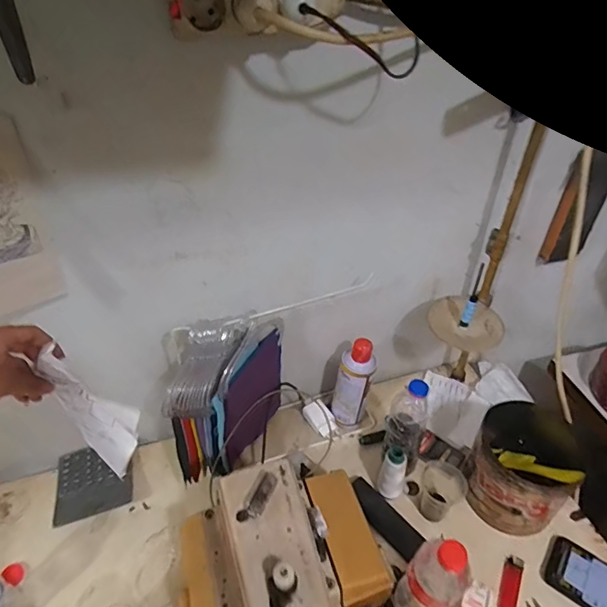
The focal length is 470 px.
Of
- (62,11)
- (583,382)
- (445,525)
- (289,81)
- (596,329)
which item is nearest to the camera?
(62,11)

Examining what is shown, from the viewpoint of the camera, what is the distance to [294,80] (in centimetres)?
51.4

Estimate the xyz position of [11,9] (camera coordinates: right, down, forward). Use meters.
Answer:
(-0.244, -0.246, 0.383)

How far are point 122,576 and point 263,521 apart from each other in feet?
1.194

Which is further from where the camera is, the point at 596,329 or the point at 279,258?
the point at 596,329

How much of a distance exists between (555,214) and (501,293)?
0.183 meters

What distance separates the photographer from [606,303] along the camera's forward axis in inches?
41.84

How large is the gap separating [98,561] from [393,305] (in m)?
0.633

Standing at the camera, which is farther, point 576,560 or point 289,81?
point 576,560

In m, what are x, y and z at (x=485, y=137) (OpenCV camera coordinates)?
(0.254, -0.232, 0.641)

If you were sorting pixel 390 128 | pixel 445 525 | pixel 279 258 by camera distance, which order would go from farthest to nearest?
1. pixel 445 525
2. pixel 279 258
3. pixel 390 128

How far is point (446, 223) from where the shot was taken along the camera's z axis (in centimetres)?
73.5

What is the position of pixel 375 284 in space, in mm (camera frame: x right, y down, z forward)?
(122, -33, 787)

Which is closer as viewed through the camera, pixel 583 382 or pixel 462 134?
pixel 462 134

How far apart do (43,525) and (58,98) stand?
0.659m

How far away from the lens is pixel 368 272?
0.760 meters

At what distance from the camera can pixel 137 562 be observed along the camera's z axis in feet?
2.403

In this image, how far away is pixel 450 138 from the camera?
626mm

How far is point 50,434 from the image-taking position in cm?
87.3

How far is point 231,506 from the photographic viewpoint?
1.679 feet

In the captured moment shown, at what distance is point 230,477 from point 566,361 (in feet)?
2.537

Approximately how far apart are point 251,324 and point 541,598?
1.925ft

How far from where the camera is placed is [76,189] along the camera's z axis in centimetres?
52.2
